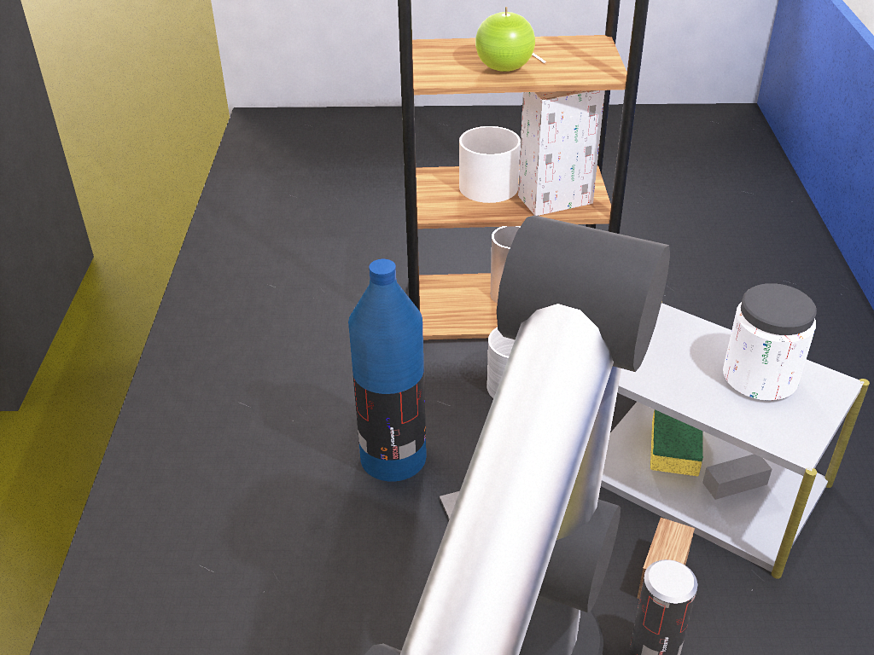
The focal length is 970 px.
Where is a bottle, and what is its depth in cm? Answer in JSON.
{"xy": [388, 377], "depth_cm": 114.4}
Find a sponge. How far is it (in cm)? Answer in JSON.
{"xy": [675, 446], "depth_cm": 123.8}
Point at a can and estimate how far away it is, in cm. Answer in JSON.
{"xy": [663, 609], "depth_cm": 96.6}
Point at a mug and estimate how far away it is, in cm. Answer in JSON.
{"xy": [489, 169], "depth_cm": 135.7}
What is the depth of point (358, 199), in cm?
180.4
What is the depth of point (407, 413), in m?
1.190
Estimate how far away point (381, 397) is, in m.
1.166
